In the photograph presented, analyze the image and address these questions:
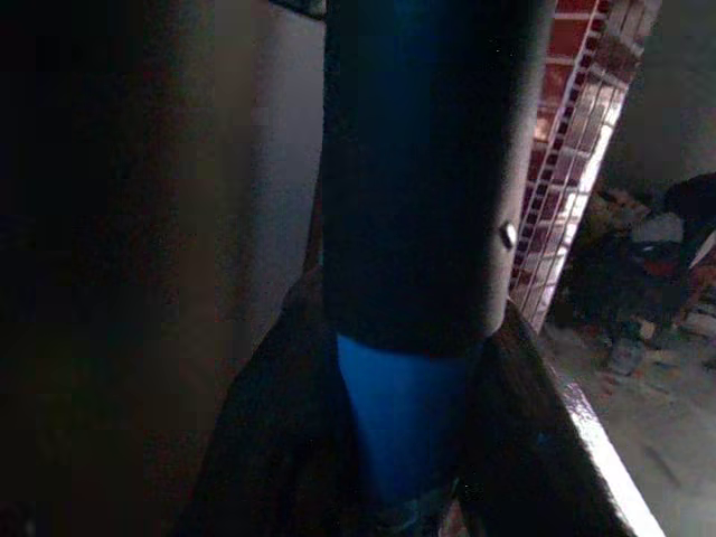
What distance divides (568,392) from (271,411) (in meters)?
0.041

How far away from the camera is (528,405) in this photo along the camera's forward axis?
6.1cm

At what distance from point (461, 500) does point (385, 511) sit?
0.013 meters

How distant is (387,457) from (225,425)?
2.3cm

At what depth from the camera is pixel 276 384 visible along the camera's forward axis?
0.063m

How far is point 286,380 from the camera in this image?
63 millimetres

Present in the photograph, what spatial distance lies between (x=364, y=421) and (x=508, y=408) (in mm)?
20

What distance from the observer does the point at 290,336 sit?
0.226 ft

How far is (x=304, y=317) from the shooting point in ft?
0.234

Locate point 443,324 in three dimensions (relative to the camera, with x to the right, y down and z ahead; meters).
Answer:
(0.011, 0.008, 0.058)

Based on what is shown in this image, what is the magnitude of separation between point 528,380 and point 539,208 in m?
0.569

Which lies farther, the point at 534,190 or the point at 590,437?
the point at 534,190

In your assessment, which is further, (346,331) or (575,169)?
(575,169)

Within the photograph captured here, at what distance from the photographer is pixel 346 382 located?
63mm

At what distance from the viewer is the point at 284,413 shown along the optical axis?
0.061 m

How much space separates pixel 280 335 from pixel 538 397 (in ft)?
0.125

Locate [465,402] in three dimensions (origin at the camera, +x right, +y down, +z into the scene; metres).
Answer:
(0.016, 0.020, 0.065)

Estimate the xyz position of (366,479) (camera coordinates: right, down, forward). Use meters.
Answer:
(0.001, 0.032, 0.066)

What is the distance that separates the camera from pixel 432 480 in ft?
0.219

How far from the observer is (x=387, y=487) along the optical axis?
0.066 m

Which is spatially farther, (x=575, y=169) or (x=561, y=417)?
(x=575, y=169)
